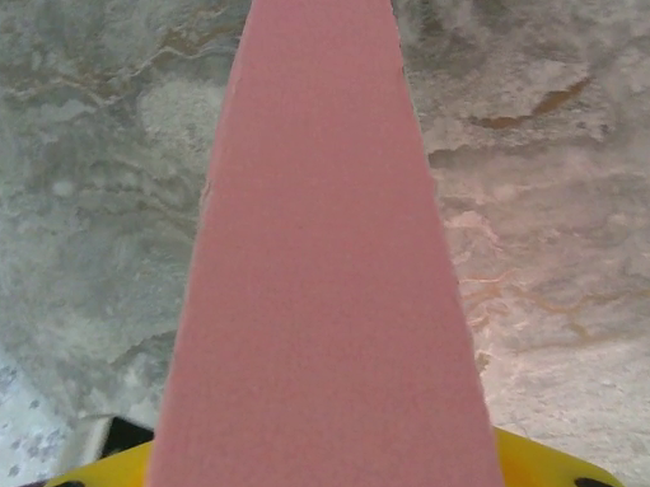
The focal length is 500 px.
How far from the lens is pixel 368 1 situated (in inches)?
4.15

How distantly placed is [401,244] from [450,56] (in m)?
0.12

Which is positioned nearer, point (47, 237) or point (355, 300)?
point (355, 300)

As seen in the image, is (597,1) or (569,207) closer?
(597,1)

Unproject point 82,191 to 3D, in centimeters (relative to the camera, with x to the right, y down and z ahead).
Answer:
(-17.7, -3.8, 36.0)

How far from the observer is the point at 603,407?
19.6 centimetres

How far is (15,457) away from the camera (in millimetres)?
663

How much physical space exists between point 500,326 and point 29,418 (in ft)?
2.36

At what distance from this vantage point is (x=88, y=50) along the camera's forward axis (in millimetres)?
281

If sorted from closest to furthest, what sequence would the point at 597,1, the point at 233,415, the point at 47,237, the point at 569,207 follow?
1. the point at 233,415
2. the point at 597,1
3. the point at 569,207
4. the point at 47,237

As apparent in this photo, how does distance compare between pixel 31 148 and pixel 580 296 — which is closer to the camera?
pixel 580 296

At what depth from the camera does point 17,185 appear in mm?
421

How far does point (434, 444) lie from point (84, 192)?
1.188 feet

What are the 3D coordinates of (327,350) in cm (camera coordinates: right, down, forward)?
(0.0, 1.2, 5.8)

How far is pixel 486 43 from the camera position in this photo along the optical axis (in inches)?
6.31

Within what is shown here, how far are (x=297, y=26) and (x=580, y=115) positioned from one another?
0.334 ft

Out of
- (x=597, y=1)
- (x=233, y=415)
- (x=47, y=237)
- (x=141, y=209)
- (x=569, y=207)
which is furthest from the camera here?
(x=47, y=237)

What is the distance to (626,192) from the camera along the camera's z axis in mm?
157

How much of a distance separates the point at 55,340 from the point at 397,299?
0.59 m

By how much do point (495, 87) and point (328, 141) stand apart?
10.9 centimetres

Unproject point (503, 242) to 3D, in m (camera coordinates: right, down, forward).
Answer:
(0.068, -0.001, 0.189)

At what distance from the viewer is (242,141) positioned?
0.08 meters

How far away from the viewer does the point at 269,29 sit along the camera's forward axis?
3.83 inches
